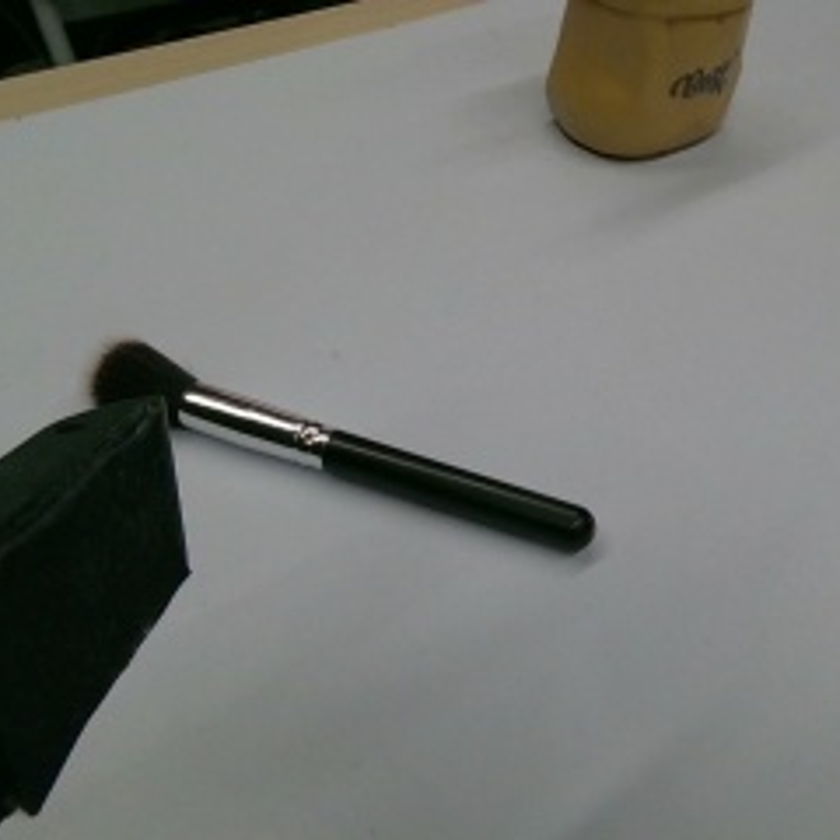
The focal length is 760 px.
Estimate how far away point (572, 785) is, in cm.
15.1
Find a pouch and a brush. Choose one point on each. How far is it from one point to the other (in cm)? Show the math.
Pouch: pixel (645, 75), depth ≈ 30.1 cm
Brush: pixel (355, 456), depth ≈ 19.9 cm
Gap in the image plane ≈ 17.6 cm
Depth gap = 30.1 - 19.9 = 10.2 cm
Straight-line distance = √(gap in the image plane² + depth gap²) = √(17.6² + 10.2²) = 20.3 cm
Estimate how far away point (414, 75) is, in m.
0.38
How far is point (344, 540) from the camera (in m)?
0.19
